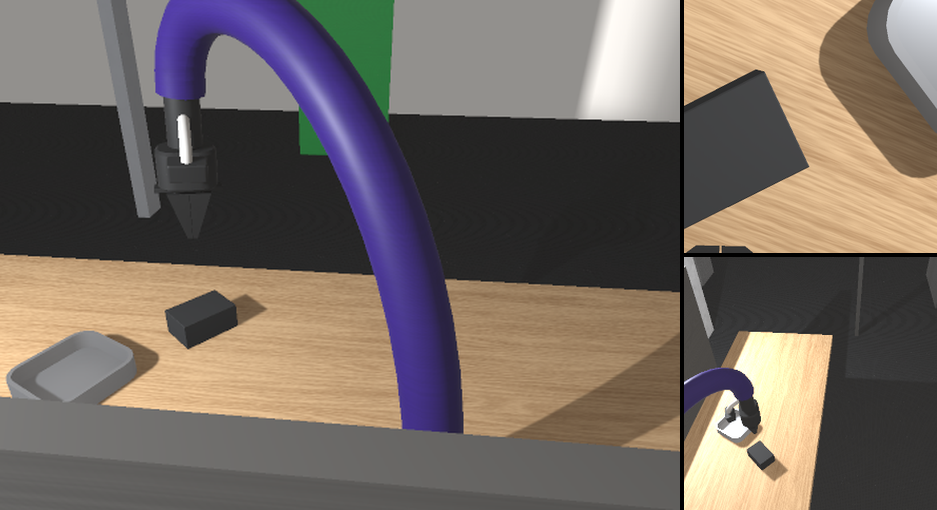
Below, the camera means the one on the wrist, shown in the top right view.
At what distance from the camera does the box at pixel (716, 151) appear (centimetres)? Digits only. 21.8
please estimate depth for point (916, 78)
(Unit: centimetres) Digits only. 25.2
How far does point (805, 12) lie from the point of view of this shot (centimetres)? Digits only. 25.7
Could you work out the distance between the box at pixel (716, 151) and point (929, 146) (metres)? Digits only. 0.149
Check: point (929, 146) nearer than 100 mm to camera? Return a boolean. false
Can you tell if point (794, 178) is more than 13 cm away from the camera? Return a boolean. true
